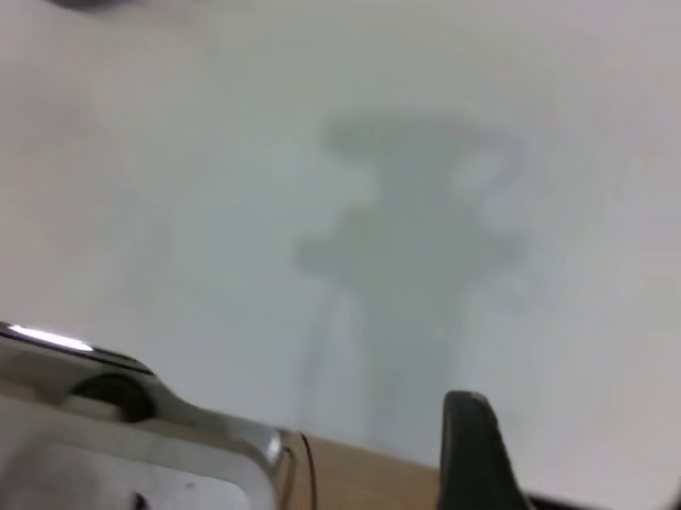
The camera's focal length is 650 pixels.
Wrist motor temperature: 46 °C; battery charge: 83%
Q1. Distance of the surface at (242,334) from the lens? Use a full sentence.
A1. The range from the camera to the surface at (242,334) is 47.9 centimetres.

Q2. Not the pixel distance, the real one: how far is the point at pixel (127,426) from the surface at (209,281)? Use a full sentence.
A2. The estimated distance from the surface at (209,281) to the point at pixel (127,426) is 12.3 centimetres.

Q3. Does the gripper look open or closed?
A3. It looks open.

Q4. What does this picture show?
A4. A blurry close view of a pale, smooth surface with a soft grey shadow or reflection on it, a silvery-grey object at the lower left, and dark gripper parts at the bottom edge.

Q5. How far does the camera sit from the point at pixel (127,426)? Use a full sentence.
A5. The camera is separated from the point at pixel (127,426) by 47.7 centimetres.

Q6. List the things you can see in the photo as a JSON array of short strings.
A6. ["pale smooth surface", "grey shadow or reflection", "silvery-grey object with a rounded corner", "thin dark cable", "brown surface", "black gripper finger", "dark object at the top edge"]

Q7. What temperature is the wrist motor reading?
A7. 46 °C

